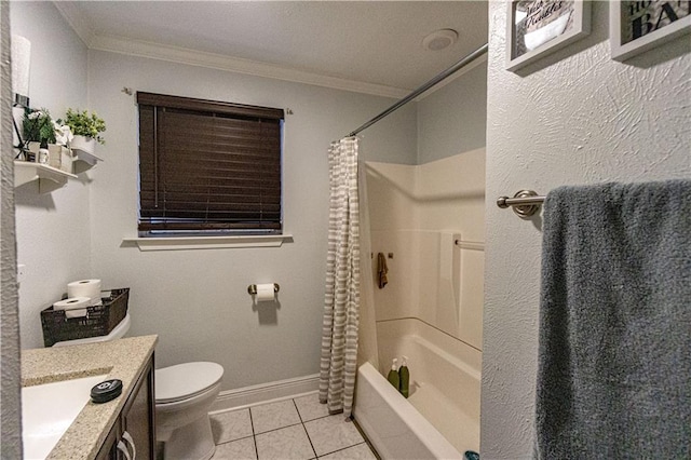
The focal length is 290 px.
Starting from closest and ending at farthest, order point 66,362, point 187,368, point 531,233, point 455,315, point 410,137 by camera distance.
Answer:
point 531,233 < point 66,362 < point 187,368 < point 455,315 < point 410,137

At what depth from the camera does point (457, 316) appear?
2.09 m

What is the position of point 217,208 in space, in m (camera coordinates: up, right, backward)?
(0.14, -0.88, -2.03)

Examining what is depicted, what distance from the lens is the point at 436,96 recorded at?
237cm

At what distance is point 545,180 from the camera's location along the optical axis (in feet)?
2.19

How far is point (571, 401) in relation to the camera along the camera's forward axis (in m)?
0.54

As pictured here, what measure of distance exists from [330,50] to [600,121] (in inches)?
67.9

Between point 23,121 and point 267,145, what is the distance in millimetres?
1229

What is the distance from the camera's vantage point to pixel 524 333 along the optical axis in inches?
27.6

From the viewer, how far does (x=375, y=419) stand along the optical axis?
174 centimetres

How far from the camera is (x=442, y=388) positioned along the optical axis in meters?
2.10

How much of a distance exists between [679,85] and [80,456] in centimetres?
134

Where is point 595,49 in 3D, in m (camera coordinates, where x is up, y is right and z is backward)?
(0.35, 0.48, -0.57)

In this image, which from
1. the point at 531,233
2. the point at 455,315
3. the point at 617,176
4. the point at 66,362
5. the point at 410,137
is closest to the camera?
the point at 617,176

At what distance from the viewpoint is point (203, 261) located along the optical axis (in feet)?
6.56

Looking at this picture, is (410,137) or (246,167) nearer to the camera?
(246,167)

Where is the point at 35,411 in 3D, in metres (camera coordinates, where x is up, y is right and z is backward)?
(-0.55, -0.94, -0.89)

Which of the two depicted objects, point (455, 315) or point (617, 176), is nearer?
point (617, 176)

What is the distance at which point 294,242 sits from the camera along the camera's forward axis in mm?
2205

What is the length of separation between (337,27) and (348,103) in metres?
0.68

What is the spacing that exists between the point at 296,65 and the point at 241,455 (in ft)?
8.14

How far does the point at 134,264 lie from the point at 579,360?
2203mm

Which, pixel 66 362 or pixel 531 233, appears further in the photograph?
pixel 66 362
